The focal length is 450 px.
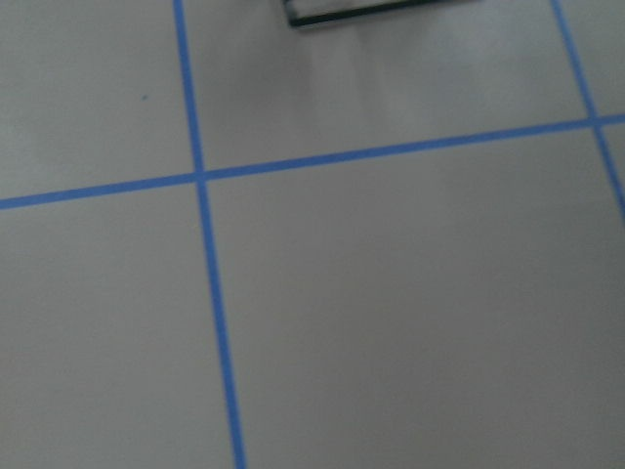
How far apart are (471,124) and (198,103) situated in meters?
0.266

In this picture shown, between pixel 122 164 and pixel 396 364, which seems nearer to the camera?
pixel 396 364

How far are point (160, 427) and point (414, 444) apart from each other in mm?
222

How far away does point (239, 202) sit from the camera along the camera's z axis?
0.427m

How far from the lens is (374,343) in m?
0.407

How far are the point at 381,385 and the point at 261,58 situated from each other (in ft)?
1.091

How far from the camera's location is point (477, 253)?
0.421m

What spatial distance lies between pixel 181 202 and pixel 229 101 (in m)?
0.110

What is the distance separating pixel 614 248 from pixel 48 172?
1.768 ft

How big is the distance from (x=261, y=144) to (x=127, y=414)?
0.894 ft

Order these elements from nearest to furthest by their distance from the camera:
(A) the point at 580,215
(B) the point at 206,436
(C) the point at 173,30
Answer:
(B) the point at 206,436
(A) the point at 580,215
(C) the point at 173,30

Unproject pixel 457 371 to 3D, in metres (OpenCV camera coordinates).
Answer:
(0.129, 0.121, 0.404)

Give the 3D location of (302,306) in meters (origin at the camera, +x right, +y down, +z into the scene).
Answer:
(-0.009, 0.064, 0.412)

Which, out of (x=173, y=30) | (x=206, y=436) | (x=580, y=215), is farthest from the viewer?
(x=173, y=30)

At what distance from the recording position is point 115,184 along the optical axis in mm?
429

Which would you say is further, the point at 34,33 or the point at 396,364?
the point at 34,33

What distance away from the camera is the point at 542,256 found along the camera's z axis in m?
0.421

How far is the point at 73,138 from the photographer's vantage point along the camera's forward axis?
43.6cm

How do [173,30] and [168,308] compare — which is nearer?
[168,308]

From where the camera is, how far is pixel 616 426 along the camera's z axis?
0.398 m

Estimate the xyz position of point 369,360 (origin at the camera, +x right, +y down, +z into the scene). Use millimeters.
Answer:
(51, 110, 405)

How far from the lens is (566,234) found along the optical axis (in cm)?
42.5

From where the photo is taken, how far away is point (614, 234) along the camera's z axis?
42.5 cm
